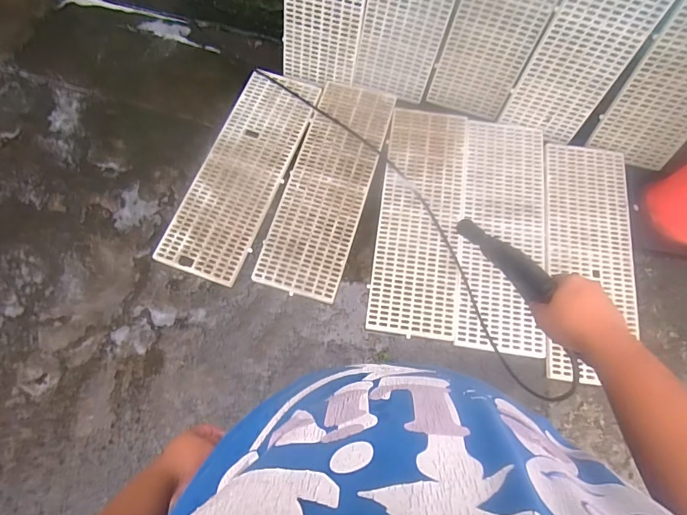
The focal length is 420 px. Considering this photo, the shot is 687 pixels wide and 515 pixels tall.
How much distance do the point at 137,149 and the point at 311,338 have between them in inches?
41.07

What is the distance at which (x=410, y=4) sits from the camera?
1.522 metres

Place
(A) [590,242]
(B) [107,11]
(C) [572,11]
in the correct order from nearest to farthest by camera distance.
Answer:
(C) [572,11] → (A) [590,242] → (B) [107,11]

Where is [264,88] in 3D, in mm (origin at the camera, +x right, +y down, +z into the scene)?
(-332, -707, 1750)

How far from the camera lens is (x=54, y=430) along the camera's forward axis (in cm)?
133.3

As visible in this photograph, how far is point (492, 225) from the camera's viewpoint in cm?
159.4

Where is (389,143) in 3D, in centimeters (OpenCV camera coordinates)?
(18.2, -45.4, 167.1)

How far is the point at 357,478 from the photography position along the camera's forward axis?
0.221m

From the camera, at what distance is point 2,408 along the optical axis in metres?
1.369

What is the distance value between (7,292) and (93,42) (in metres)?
1.175

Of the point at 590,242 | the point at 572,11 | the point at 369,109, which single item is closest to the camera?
the point at 572,11

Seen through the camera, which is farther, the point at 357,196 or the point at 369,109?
the point at 369,109

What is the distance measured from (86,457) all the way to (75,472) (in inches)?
2.03

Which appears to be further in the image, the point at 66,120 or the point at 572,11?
the point at 66,120

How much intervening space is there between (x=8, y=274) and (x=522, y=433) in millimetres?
1801

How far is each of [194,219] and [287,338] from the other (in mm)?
560

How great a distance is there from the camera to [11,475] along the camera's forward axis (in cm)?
129.3

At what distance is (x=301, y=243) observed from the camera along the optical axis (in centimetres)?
151.1

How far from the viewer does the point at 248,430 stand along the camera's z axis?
0.371 m

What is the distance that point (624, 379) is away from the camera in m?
0.408

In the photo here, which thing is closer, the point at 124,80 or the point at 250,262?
the point at 250,262

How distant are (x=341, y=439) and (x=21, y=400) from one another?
1.550m

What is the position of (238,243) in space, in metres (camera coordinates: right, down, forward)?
(-0.381, -0.052, 1.518)
